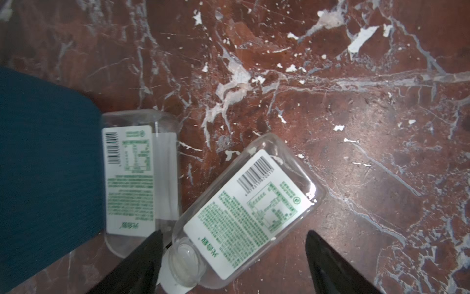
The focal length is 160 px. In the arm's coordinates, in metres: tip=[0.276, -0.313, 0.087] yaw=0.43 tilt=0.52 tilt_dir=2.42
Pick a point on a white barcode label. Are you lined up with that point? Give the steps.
White barcode label: at (260, 201)
Going straight down, the gripper lands at: (243, 216)
Gap right in the image ≈ 0.014 m
Gap up in the image ≈ 0.012 m
Image right, in the arm's axes = (cos(yaw), sin(yaw)) = (cos(0.43), sin(0.43)) = (0.909, 0.417)
Image up, in the arm's axes = (-sin(yaw), cos(yaw)) = (-0.417, 0.909)
Move = gap right × image right + gap up × image up = 0.014 × (0.909, 0.417) + 0.012 × (-0.417, 0.909) = (0.008, 0.017) m
Goal = tip + move = (0.276, -0.313) + (0.008, 0.017) = (0.284, -0.296) m
Distance to move = √(0.008² + 0.017²) = 0.019 m
Lined up (within 0.02 m)? 0.019 < 0.02, so yes
